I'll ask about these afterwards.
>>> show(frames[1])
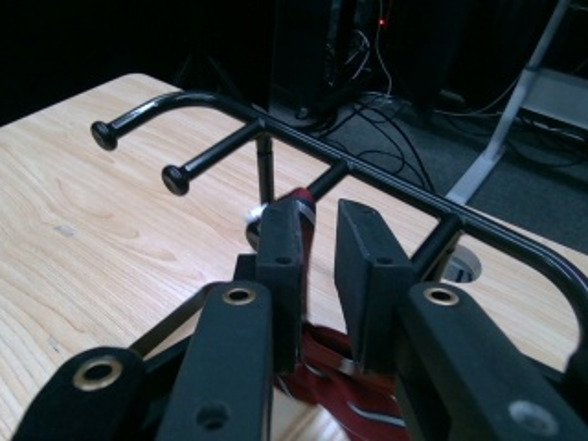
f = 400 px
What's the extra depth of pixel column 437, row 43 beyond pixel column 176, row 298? Roughly 106.6 cm.
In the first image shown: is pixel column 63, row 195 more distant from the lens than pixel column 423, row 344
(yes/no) yes
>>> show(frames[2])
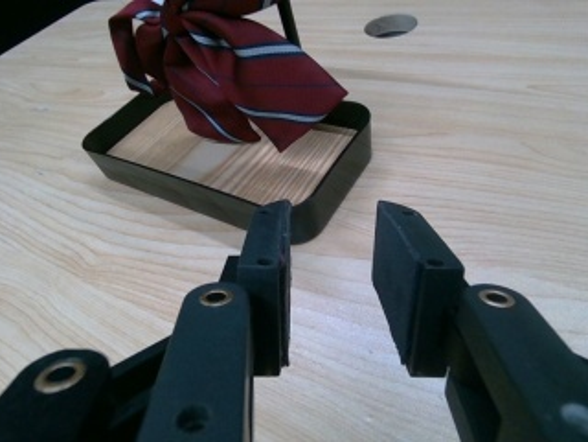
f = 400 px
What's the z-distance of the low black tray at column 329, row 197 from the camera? It's roughly 21.9 cm from the lens.
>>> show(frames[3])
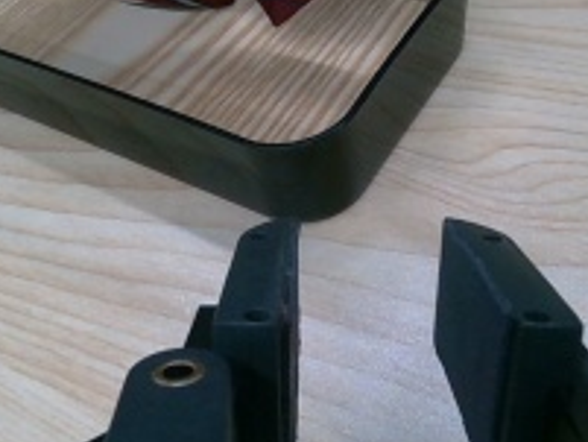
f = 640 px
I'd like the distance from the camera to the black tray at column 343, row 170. Close to 15.7 cm.
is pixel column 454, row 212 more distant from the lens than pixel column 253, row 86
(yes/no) no
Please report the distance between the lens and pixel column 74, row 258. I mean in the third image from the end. 35.7 cm, roughly.
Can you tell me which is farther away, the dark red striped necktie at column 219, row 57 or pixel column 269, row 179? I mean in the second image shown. Farther: pixel column 269, row 179
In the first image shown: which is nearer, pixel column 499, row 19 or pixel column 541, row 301 The closer one is pixel column 541, row 301.
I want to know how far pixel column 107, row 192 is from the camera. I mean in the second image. That's 29.8 cm.
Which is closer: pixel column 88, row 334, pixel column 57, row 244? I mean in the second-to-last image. It looks like pixel column 88, row 334 is nearer.
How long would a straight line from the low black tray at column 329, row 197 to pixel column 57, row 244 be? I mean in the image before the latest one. About 18.9 cm.
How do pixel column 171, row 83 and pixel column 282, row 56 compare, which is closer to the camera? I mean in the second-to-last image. Should be pixel column 282, row 56.
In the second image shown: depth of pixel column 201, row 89 It's roughly 24.9 cm from the lens.
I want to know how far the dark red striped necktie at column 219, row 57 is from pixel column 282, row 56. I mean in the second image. I get 3.8 cm.
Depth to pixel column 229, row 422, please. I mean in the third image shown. Maybe 6.3 cm.
